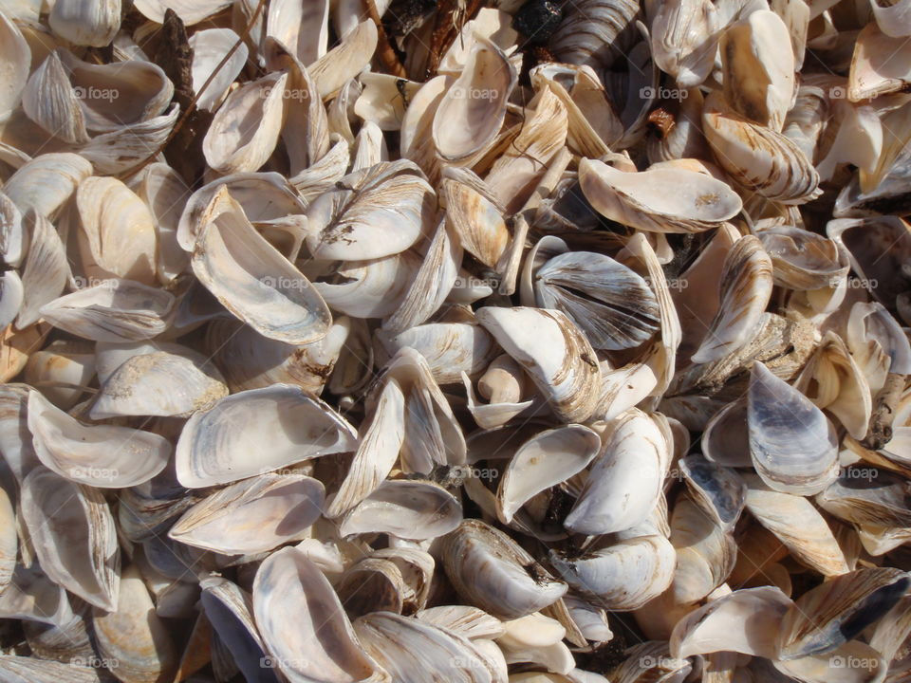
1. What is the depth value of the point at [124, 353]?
Approximately 16cm
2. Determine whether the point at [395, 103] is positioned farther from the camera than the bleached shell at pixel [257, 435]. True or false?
True
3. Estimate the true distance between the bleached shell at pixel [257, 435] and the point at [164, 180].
Approximately 4cm
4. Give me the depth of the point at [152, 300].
Approximately 16cm
